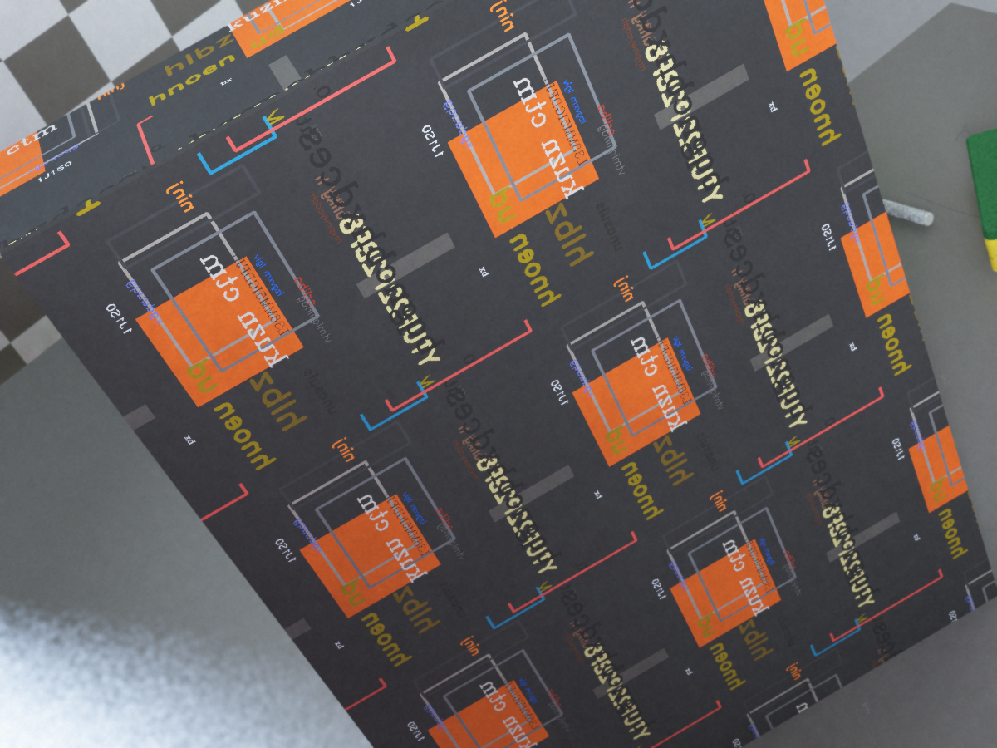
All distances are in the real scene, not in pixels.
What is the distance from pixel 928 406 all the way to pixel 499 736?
0.537 feet

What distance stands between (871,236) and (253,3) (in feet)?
2.085

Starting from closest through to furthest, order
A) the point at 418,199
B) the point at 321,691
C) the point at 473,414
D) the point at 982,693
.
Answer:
the point at 418,199, the point at 473,414, the point at 982,693, the point at 321,691

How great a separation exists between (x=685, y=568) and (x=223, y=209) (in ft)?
0.613

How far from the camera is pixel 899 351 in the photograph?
0.441 metres

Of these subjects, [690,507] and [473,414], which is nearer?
[473,414]

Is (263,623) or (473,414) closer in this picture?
(473,414)

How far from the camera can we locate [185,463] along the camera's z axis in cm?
38.1

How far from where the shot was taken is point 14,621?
0.720 m

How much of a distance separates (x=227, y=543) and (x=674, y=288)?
0.442ft

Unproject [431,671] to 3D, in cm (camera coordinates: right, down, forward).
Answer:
(-1.9, 8.6, 44.4)

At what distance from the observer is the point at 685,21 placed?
0.364 m

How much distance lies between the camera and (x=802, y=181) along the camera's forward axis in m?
0.400

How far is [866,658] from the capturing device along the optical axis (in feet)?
1.662

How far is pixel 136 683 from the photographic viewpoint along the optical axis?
65.5 centimetres

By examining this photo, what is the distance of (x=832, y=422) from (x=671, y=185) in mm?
102

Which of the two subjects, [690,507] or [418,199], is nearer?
[418,199]

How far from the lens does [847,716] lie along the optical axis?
502mm

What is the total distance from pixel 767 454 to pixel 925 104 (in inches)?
13.79

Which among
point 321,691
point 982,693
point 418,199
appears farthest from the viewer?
point 321,691

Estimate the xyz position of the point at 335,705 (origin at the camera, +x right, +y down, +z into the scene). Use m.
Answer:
(-0.064, 0.130, 0.600)

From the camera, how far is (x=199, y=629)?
2.179ft

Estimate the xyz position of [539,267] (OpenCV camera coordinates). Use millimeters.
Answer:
(10, -27, 386)
